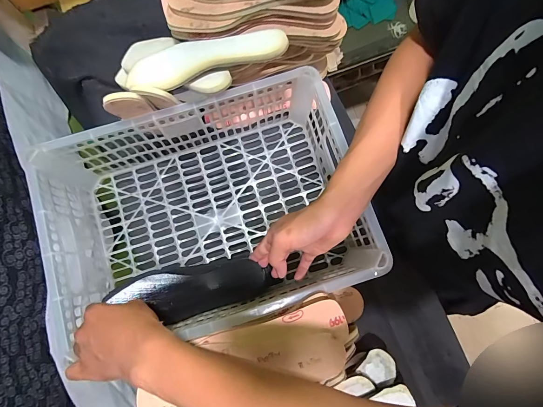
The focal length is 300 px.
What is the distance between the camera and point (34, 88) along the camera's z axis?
2.393 feet

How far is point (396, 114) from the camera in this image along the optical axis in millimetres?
356

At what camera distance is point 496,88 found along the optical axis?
0.226 m

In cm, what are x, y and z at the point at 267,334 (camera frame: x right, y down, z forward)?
(-0.6, 15.8, 35.4)

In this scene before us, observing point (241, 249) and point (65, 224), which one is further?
point (241, 249)

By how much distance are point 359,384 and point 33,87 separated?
95.5 cm

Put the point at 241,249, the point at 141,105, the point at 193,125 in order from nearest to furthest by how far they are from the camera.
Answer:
1. the point at 141,105
2. the point at 193,125
3. the point at 241,249

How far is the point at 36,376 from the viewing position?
47.7 cm

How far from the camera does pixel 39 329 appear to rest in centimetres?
51.4

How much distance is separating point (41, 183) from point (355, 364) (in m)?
0.539

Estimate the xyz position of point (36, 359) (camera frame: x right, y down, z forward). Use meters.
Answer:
(-0.398, 0.265, 0.493)

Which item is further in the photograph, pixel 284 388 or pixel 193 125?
pixel 193 125

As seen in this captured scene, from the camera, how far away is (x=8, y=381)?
43.4 cm

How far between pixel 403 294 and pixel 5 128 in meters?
0.830

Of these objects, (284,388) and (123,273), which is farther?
(123,273)

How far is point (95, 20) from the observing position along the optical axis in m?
0.602

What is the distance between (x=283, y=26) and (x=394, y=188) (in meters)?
0.291

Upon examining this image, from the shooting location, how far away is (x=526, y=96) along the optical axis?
206mm

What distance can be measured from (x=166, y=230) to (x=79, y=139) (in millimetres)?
197

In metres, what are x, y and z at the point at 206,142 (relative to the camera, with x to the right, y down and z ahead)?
(-0.122, -0.115, 0.555)

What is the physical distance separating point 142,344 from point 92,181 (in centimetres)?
35.3

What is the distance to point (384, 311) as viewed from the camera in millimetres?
522

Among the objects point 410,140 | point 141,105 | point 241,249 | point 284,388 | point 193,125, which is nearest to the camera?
point 284,388
